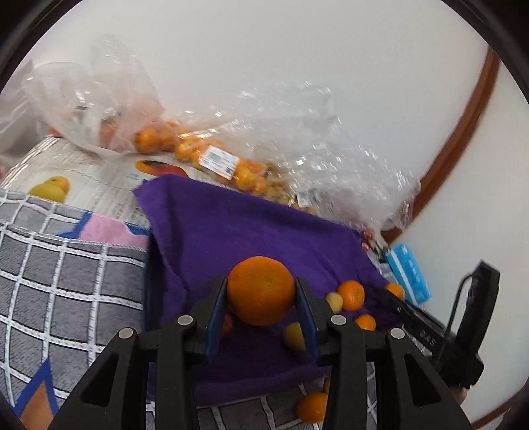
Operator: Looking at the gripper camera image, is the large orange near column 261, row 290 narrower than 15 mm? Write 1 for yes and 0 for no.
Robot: 0
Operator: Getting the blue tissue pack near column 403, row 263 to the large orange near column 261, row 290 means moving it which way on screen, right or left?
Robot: left
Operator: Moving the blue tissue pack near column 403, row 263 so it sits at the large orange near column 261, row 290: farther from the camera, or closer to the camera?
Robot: closer
